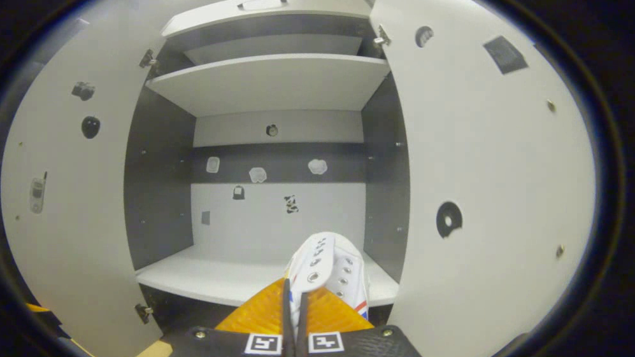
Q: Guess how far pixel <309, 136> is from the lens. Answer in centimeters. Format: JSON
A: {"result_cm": 58.2}
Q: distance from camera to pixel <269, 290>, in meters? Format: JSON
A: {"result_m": 0.111}
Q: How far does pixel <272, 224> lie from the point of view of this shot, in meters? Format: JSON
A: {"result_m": 0.558}
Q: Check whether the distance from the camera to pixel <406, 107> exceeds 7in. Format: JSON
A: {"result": true}
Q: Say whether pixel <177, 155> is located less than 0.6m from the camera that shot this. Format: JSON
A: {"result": true}
